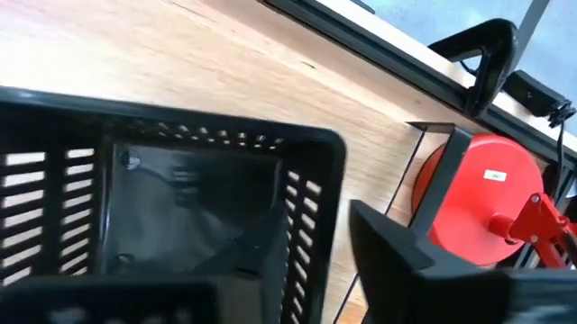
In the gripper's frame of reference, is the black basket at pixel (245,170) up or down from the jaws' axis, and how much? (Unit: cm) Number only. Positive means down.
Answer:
4.0
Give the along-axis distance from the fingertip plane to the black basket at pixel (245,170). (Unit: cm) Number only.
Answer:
14.3
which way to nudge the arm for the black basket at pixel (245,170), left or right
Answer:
left
